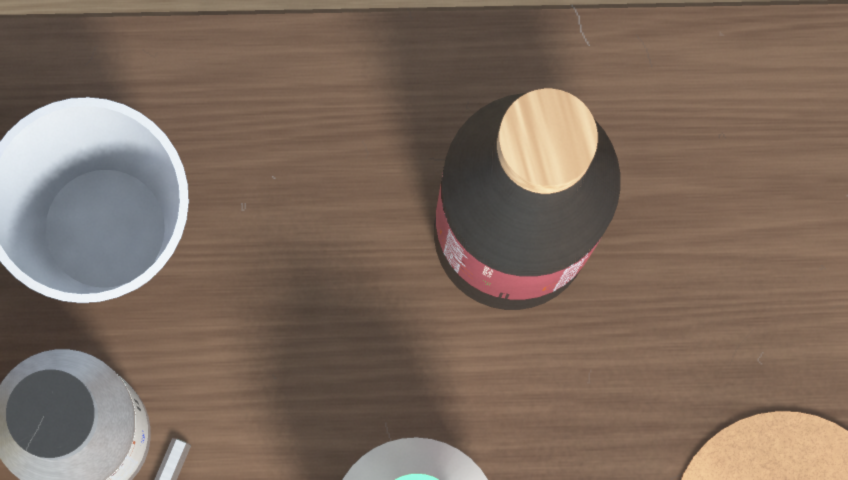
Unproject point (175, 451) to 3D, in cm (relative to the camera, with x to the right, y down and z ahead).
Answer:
(-9.3, 8.0, 110.6)

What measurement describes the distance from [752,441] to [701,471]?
0.023m

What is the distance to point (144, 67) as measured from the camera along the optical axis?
1131 millimetres

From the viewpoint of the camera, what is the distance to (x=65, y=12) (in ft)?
6.049

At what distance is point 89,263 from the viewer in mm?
1117

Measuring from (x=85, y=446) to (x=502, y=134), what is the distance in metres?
0.204

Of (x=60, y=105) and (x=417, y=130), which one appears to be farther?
(x=417, y=130)

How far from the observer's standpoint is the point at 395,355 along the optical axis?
1.119 m

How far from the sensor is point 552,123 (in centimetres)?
89.7

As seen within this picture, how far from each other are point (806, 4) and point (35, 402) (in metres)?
0.347

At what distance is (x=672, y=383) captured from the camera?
44.08 inches

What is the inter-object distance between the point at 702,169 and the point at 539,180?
246 mm

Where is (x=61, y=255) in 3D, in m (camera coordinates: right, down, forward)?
(-0.138, 0.006, 1.117)

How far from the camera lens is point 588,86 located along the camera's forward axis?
3.717 feet

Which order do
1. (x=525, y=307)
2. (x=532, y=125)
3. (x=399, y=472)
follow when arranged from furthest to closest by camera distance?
(x=525, y=307) > (x=399, y=472) > (x=532, y=125)

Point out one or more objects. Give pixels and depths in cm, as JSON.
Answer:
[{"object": "cup", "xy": [89, 200], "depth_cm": 112.0}]

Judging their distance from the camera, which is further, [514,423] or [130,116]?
[514,423]

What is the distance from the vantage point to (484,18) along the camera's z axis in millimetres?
1136
